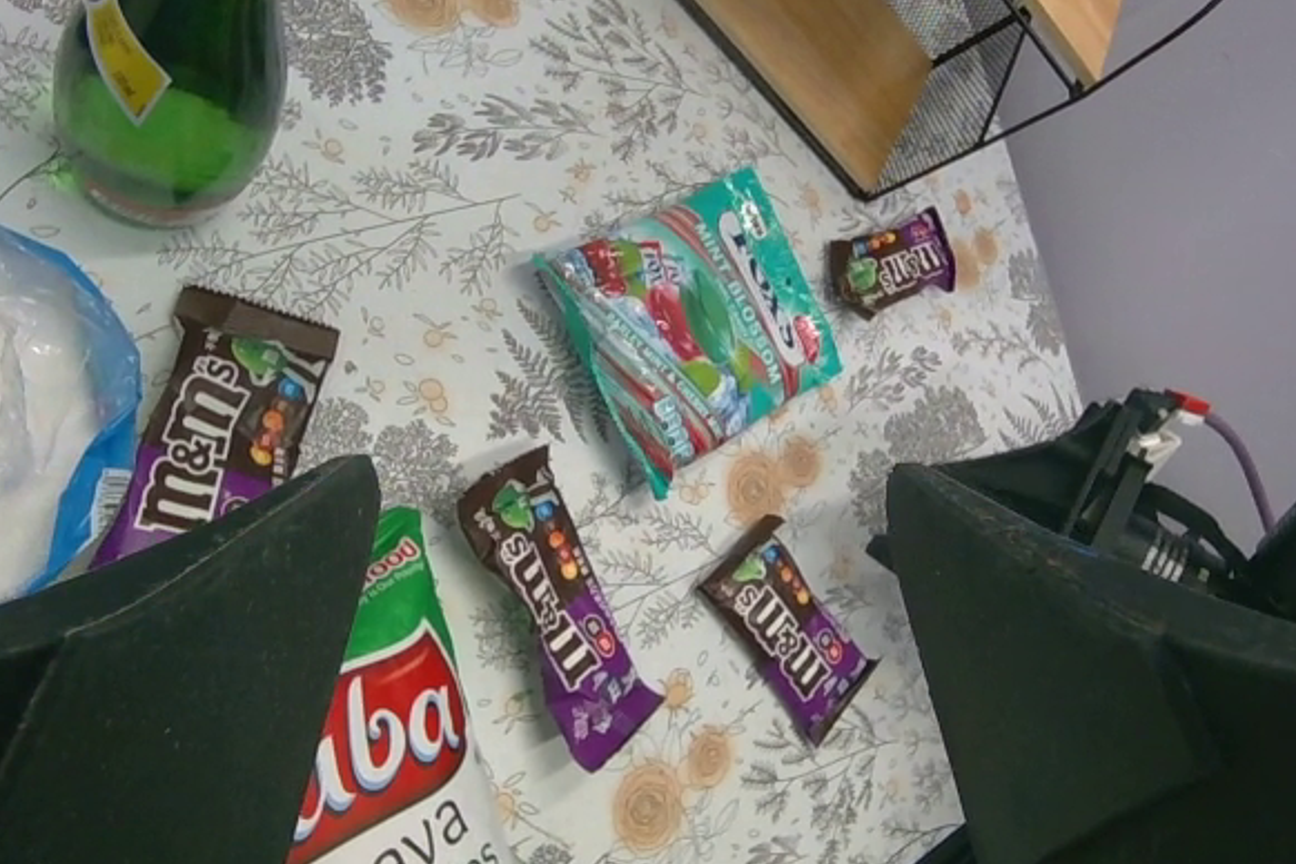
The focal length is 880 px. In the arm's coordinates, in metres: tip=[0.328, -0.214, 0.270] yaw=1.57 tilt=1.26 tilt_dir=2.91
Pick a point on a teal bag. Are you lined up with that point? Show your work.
Teal bag: at (689, 321)
Spot straight below the gripper: (265, 574)
Error right in the image ≈ 0.184 m
Error up in the image ≈ 0.136 m
Image right, in the arm's axes = (cos(yaw), sin(yaw)) = (cos(1.57), sin(1.57)) = (0.001, 1.000)
Image up, in the arm's axes = (-sin(yaw), cos(yaw)) = (-1.000, 0.001)
Move = error right · image right + error up · image up = 0.184 · (0.001, 1.000) + 0.136 · (-1.000, 0.001) = (-0.136, 0.184) m
Target = tip + move = (0.328, -0.214) + (-0.136, 0.184) = (0.192, -0.030) m
Distance to move = √((-0.136)² + 0.184²) = 0.229 m
Lined up (within 0.02 m)? 0.229 ≥ 0.02, so no
